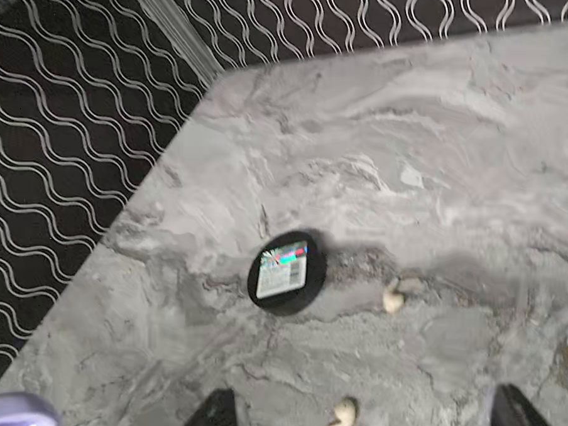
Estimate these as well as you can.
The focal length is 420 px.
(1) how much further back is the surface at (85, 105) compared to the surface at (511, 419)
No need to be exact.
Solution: My estimate is 26 inches.
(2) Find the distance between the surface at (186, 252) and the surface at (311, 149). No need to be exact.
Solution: Around 8 inches, point to point.
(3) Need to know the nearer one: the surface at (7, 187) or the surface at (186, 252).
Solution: That's the surface at (186, 252).
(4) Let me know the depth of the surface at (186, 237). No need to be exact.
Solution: Its depth is about 23 inches.
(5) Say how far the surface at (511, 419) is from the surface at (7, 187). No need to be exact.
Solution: About 29 inches apart.
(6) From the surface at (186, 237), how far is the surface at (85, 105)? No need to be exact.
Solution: ~12 inches
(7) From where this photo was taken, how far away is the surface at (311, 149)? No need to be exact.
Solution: 22 inches from the camera.
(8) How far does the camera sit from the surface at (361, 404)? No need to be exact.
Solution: Close to 14 inches.
